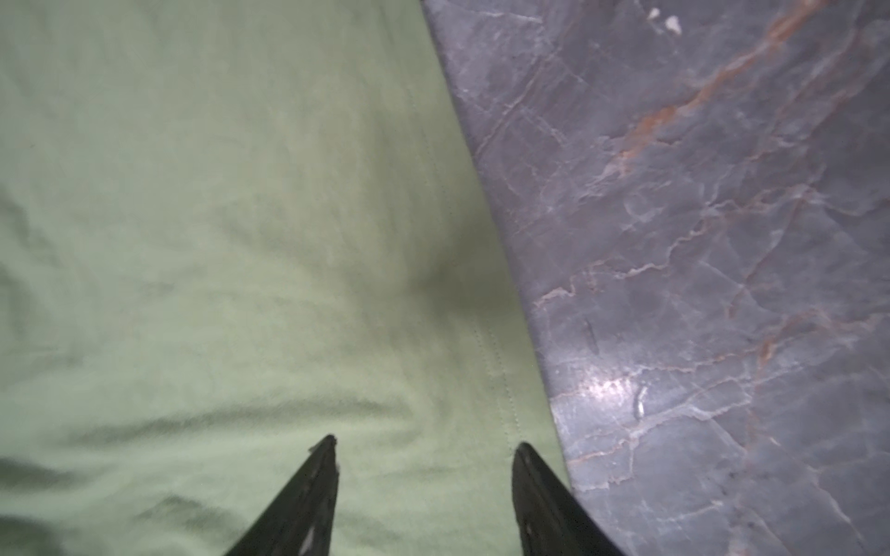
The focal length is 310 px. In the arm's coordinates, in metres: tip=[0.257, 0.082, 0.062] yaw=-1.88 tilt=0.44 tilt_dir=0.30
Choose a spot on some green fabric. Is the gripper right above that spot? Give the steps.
Green fabric: pixel (217, 217)
Going straight down, the gripper lands at: (453, 381)
Offset right in the picture ≈ -0.122 m
Offset up in the picture ≈ 0.072 m
Picture right, in the arm's axes = (cos(yaw), sin(yaw)) = (cos(-1.88), sin(-1.88)) = (-0.304, -0.953)
Picture up, in the arm's axes = (-sin(yaw), cos(yaw)) = (0.953, -0.304)
Move = offset right × picture right + offset up × picture up = -0.122 × (-0.304, -0.953) + 0.072 × (0.953, -0.304) = (0.106, 0.094) m
New position = tip + move = (0.257, 0.082) + (0.106, 0.094) = (0.363, 0.176) m
Length of the move = √(0.106² + 0.094²) = 0.142 m
Lined up (within 0.02 m)? 0.142 ≥ 0.02, so no
